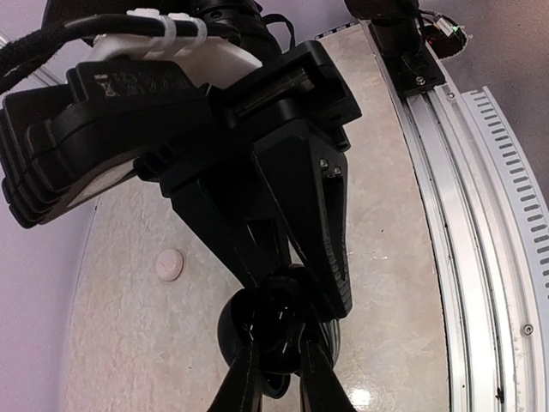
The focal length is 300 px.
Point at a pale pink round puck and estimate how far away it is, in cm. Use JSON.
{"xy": [170, 264], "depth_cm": 41.4}
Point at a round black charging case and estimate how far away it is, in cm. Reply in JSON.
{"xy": [275, 322], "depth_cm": 10.6}
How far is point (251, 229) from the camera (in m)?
0.132
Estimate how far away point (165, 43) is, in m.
0.065
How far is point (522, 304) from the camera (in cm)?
19.3
